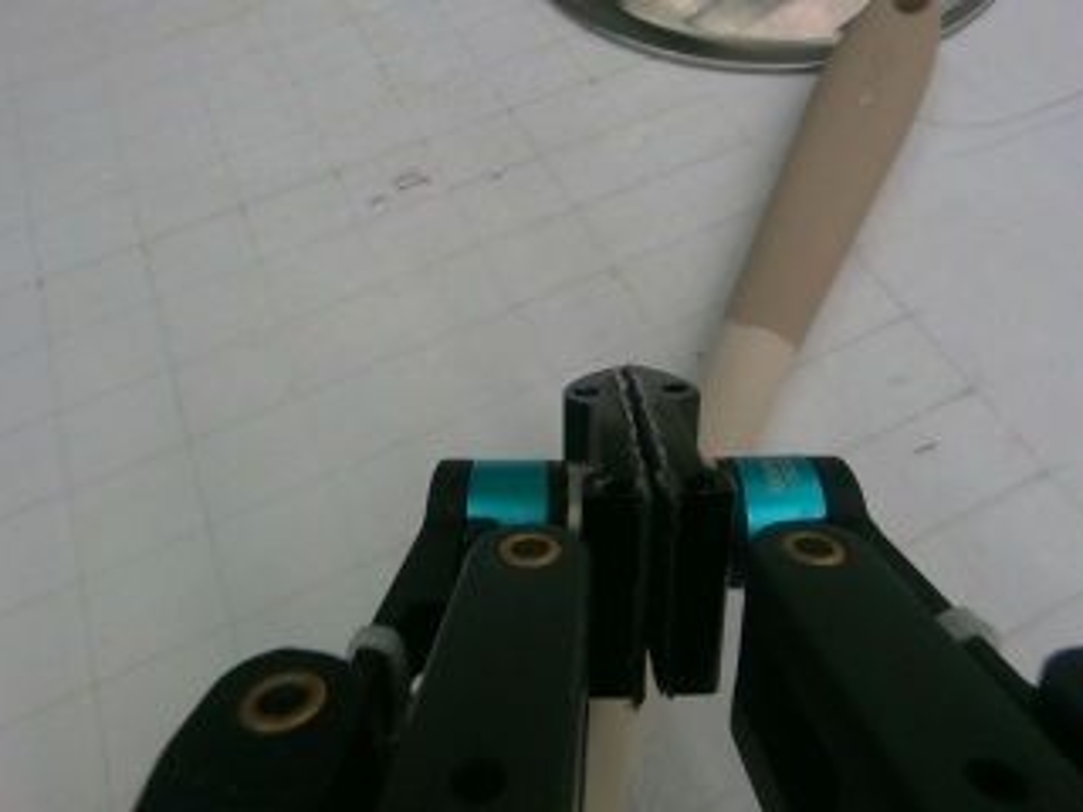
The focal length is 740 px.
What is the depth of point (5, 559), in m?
0.135
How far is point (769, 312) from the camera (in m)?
0.142
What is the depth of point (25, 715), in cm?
12.1
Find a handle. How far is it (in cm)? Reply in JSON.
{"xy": [864, 103], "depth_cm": 16.0}
